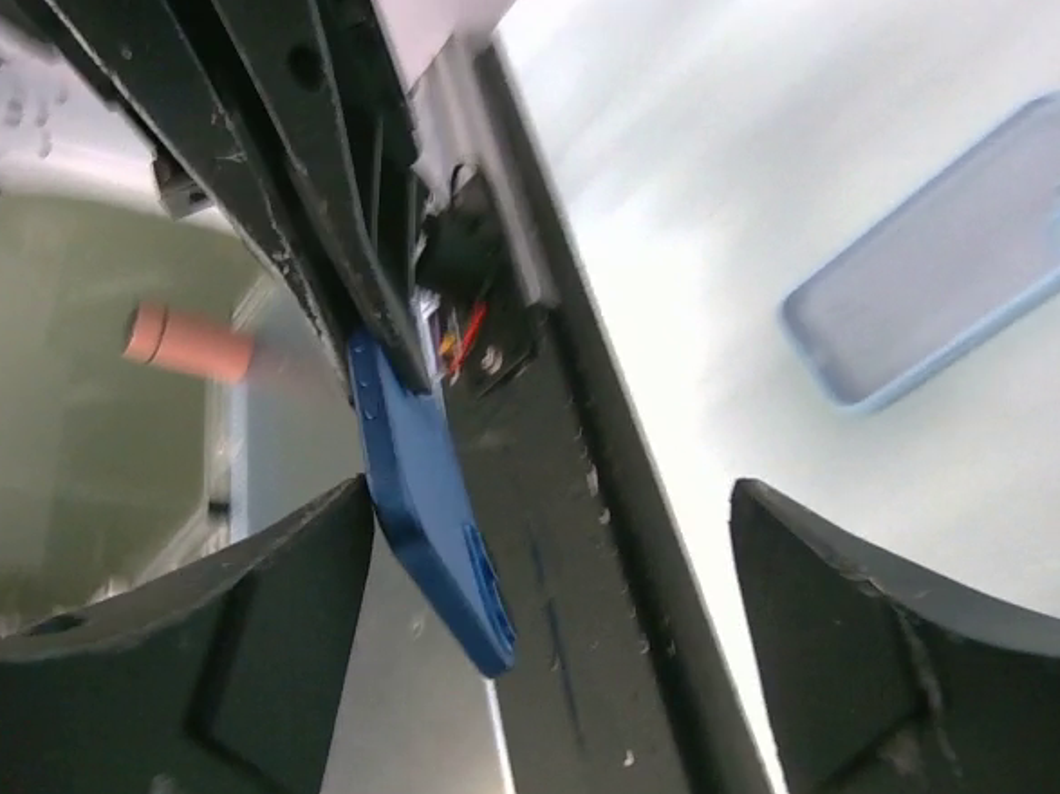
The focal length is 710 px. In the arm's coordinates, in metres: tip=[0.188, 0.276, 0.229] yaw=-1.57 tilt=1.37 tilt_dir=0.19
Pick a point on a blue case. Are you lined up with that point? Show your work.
Blue case: pixel (1026, 212)
Spot straight below the gripper: (909, 591)
Gap right in the picture ~ 0.078 m
Gap up in the picture ~ 0.148 m
Picture right, in the arm's axes = (cos(yaw), sin(yaw)) = (cos(-1.57), sin(-1.57)) = (0.001, -1.000)
Picture up, in the arm's axes = (-sin(yaw), cos(yaw)) = (1.000, 0.001)
Move = gap right * picture right + gap up * picture up = 0.078 * (0.001, -1.000) + 0.148 * (1.000, 0.001) = (0.148, -0.078) m
Goal = tip + move = (0.188, 0.276) + (0.148, -0.078) = (0.336, 0.198) m
Distance to move = sqrt(0.148**2 + (-0.078)**2) = 0.167 m
Lined up (within 0.02 m)? 0.167 >= 0.02, so no
